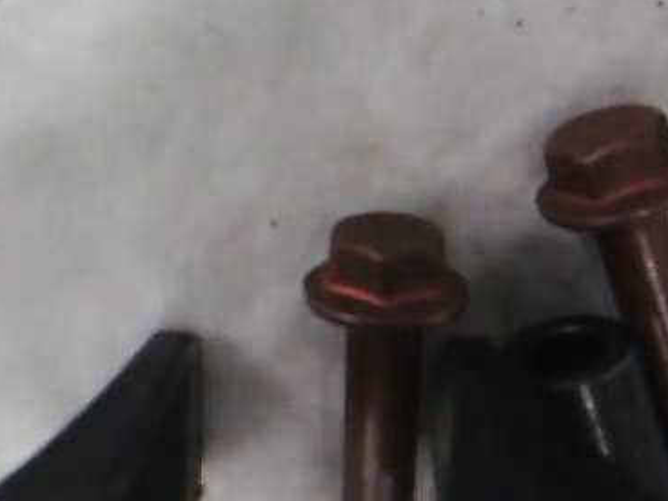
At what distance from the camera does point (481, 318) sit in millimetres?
119

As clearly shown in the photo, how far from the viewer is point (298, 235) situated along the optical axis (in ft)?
0.369

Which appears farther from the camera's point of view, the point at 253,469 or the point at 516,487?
the point at 253,469

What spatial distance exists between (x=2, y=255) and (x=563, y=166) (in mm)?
68

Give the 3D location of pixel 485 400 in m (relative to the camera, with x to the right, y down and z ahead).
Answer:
(0.016, 0.016, 0.100)

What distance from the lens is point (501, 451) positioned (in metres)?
0.093

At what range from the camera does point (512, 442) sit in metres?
0.092

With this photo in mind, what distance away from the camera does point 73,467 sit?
83 mm

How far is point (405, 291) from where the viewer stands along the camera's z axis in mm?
99

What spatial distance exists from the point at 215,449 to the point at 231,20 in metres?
0.055

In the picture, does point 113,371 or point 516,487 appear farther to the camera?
point 113,371

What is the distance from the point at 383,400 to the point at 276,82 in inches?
1.57

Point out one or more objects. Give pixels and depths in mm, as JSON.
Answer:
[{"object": "rust-coloured bolt", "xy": [383, 434], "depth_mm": 109}, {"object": "black loose sleeve", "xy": [581, 349], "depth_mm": 111}]

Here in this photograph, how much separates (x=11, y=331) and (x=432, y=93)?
0.195ft

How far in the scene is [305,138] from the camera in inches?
4.28

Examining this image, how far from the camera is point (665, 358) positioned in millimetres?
109

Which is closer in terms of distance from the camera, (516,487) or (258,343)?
(516,487)

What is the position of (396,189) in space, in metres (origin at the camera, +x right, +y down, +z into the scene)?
(0.008, -0.008, 0.112)
